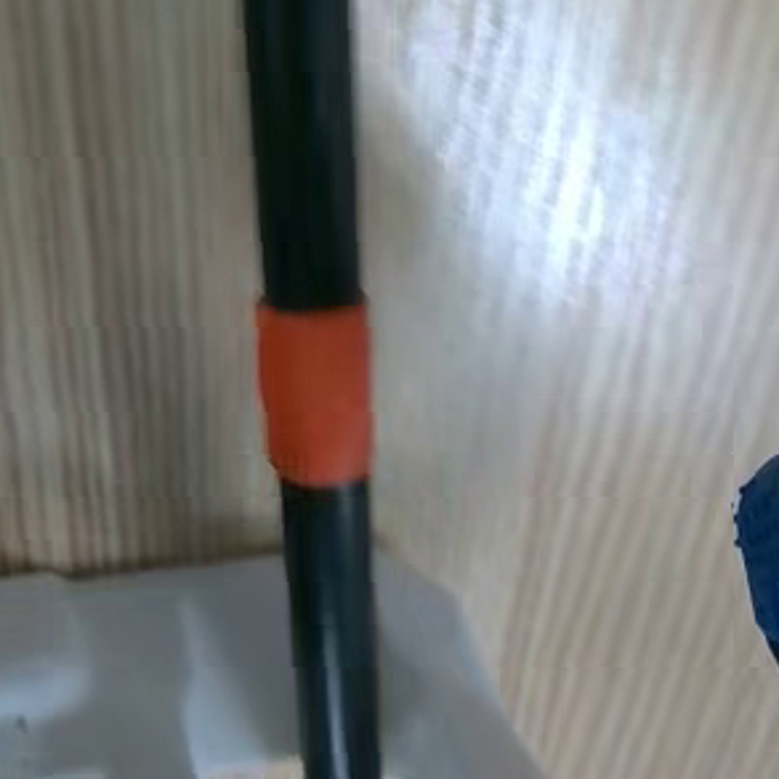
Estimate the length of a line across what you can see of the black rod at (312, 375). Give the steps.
Real span ≈ 1.3 cm
Edge pixels: (257, 378), (372, 372)
Span in pixels = sqrt((372 - 257)^2 + (378 - 372)^2) = 115 px
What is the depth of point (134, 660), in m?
0.142
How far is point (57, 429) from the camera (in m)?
0.140
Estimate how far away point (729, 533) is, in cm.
19.6
